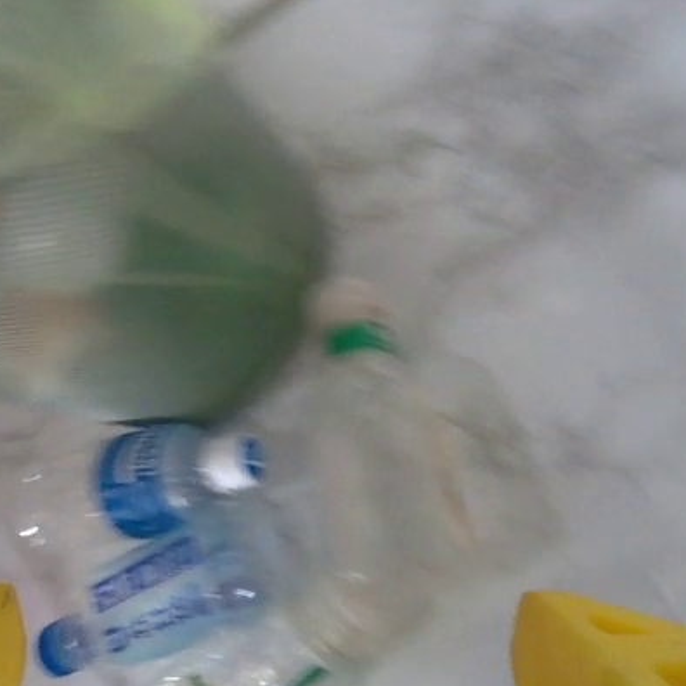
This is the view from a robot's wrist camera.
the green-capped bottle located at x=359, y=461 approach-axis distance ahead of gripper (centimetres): 23.5
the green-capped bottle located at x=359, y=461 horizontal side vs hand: right
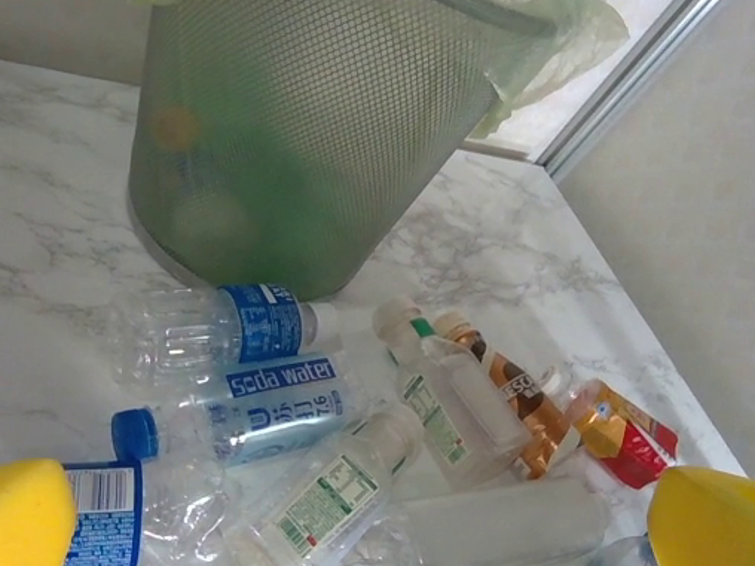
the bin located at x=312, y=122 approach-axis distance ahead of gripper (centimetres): 26.3
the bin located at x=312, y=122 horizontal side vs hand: left
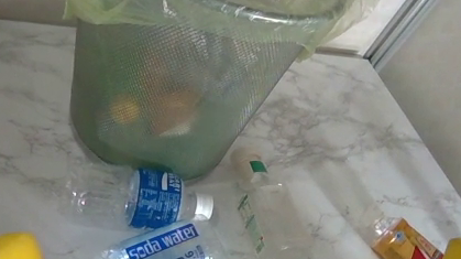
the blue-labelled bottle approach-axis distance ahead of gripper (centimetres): 28.0
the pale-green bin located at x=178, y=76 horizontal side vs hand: left
